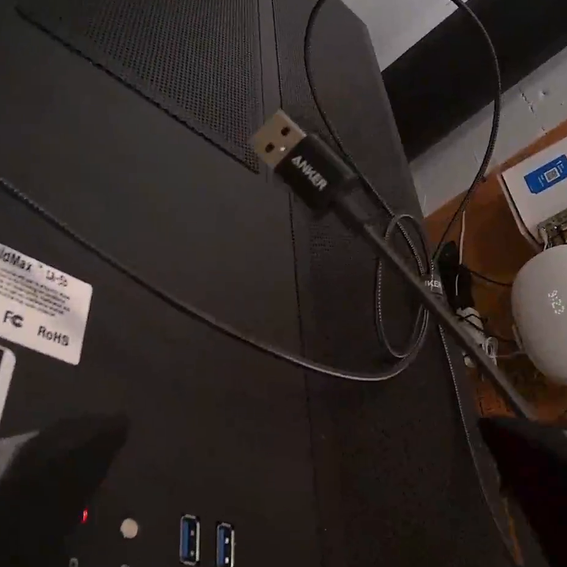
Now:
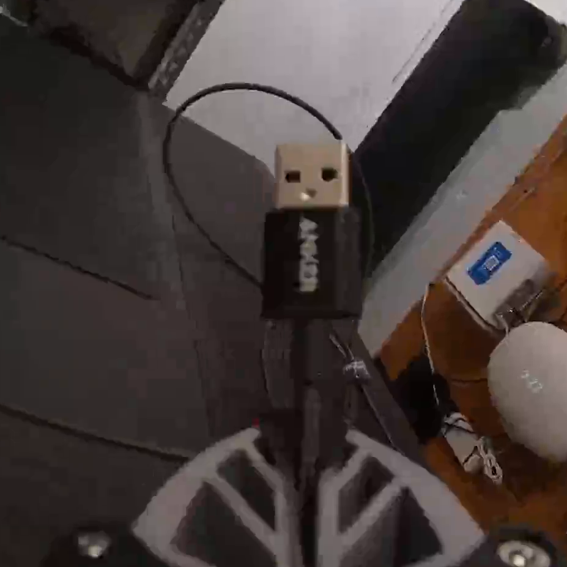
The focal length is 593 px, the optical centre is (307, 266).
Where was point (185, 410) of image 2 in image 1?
[278, 301]
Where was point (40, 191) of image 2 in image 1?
[162, 33]
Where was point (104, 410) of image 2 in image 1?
[212, 291]
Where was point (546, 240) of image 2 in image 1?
out of view
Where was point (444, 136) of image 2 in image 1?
[544, 28]
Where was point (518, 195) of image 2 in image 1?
out of view
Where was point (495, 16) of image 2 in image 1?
out of view
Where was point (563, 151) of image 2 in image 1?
out of view
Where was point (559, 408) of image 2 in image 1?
out of view
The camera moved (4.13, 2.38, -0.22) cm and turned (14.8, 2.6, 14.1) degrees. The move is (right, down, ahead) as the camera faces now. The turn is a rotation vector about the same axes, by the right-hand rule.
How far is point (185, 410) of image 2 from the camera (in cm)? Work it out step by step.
Same point in image 1: (278, 301)
Lens distortion: small
Without the rotation = (278, 301) rotated by (-14.8, -2.6, -14.1) degrees = (278, 469)
Parallax in x = 278 - 185 = 93 px
Pixels from centre = 278 - 307 = -29 px
Depth = (focal length * move right - pixels from centre * move ahead) / parallax = (593 * 4.13 - (-29) * (-0.22)) / 93 = (2449.09 - 6.38) / 93 = 2442.71 / 93 = 26.3 cm
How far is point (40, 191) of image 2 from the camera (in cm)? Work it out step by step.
Same point in image 1: (162, 33)
Lens distortion: too large to triangulate
Depth ~ 32.9 cm
